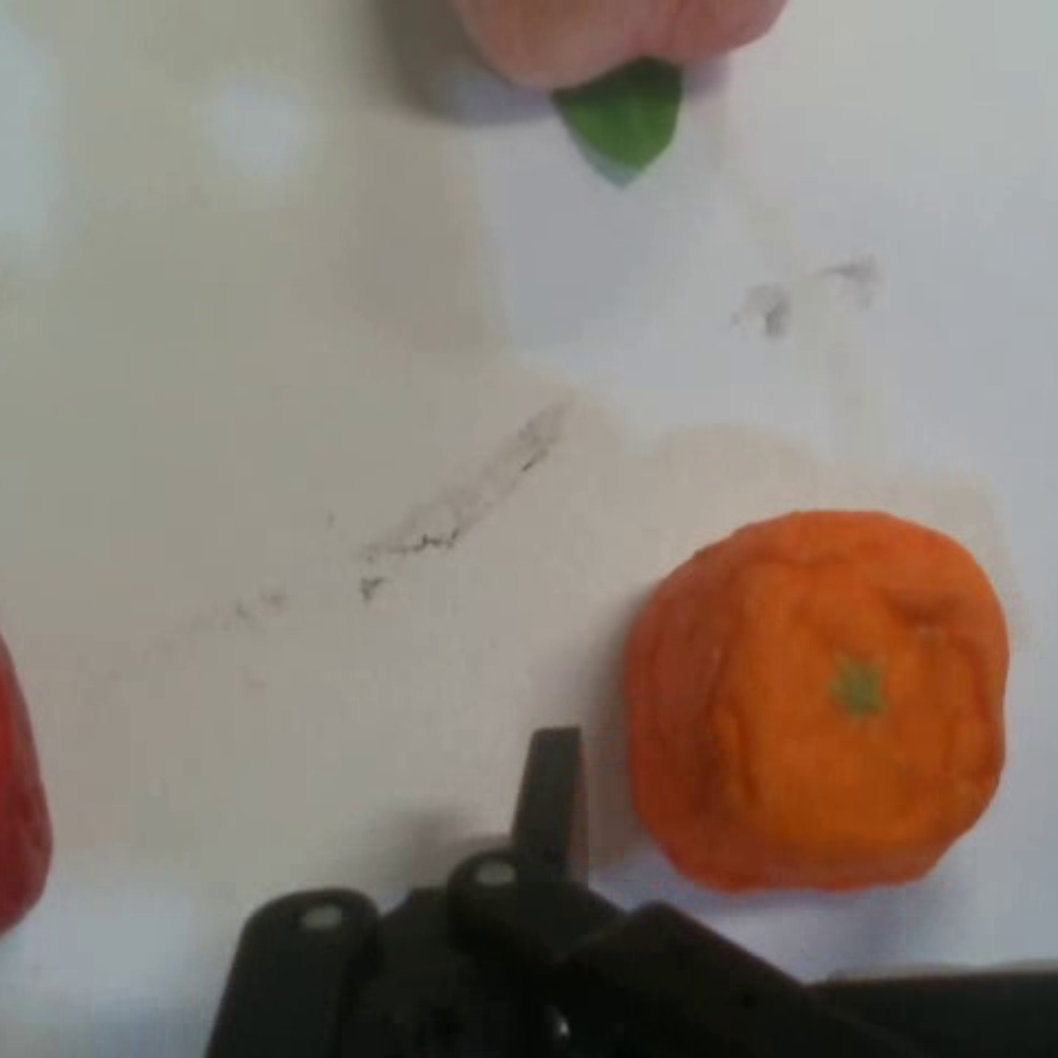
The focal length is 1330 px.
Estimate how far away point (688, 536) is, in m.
0.248
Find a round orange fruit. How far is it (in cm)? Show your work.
Location: (816, 662)
Endpoints: (813, 512), (820, 886)
Apparent span = √((820 − 813)² + (886 − 512)²) = 374 px
Actual span ≈ 5.8 cm
Depth = focal length × actual span / apparent span = 1330 × 5.8 / 374 = 20.6 cm
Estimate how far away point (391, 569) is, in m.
0.234
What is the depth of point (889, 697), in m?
0.198
